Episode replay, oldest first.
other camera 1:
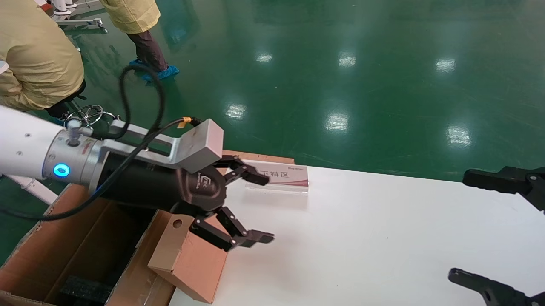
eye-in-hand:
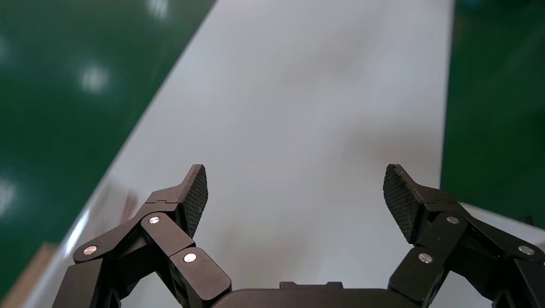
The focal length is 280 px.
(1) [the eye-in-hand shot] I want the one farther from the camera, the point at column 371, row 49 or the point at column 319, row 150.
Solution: Comparing how far the point at column 371, row 49 and the point at column 319, row 150 are from the camera, the farther is the point at column 371, row 49.
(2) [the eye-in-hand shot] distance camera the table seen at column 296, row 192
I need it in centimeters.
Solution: From the lens, the table seen at column 296, row 192 is about 46 cm away.
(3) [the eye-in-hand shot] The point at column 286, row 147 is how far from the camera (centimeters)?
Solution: The distance from the camera to the point at column 286, row 147 is 49 cm.
